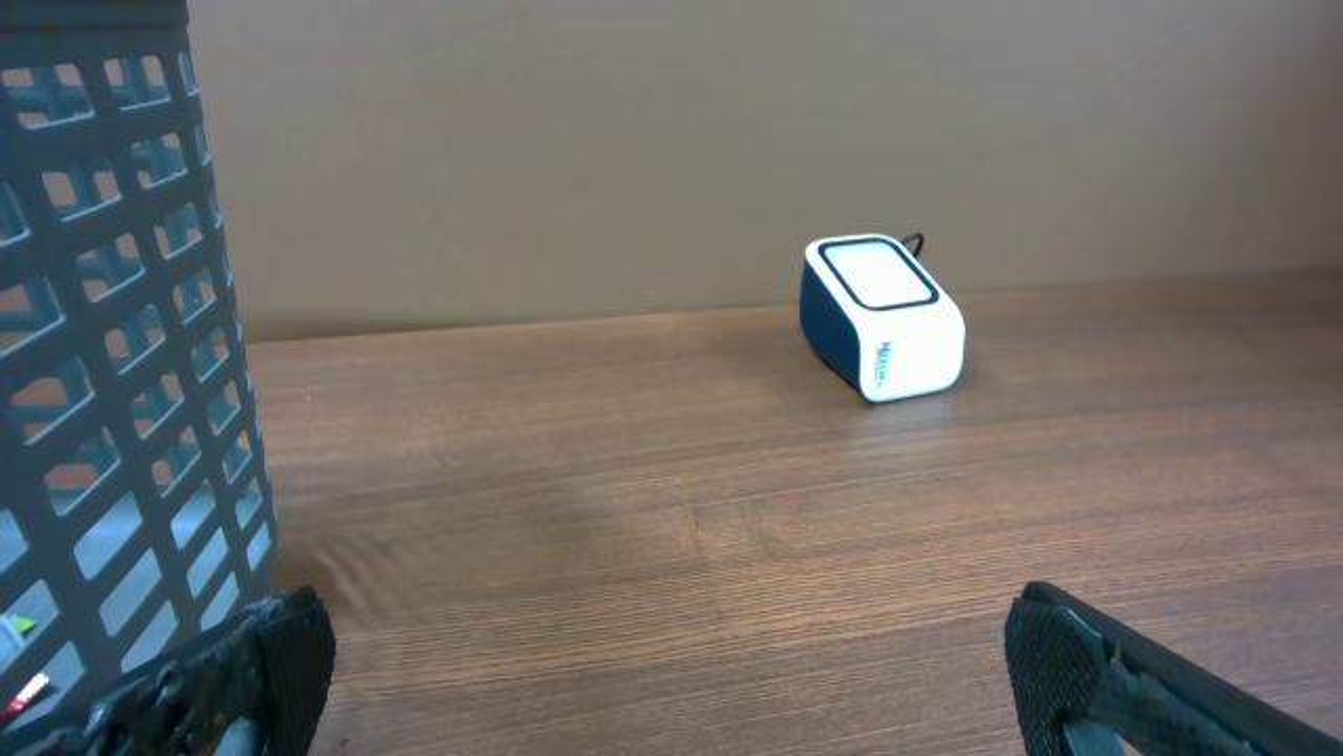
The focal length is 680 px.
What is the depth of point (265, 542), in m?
0.30
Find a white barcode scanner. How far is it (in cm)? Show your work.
Position in the image: (884, 324)
Edge pixels: (800, 319), (962, 319)
Span in pixels = 962 − 800 = 162 px
Physical span ≈ 12.2 cm
Distance from the camera = focal length × physical span ÷ span in pixels = 680 × 12.2 ÷ 162 = 51.2 cm
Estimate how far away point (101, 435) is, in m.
0.20
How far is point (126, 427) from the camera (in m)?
0.20
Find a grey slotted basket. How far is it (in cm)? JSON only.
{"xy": [164, 536], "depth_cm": 22.3}
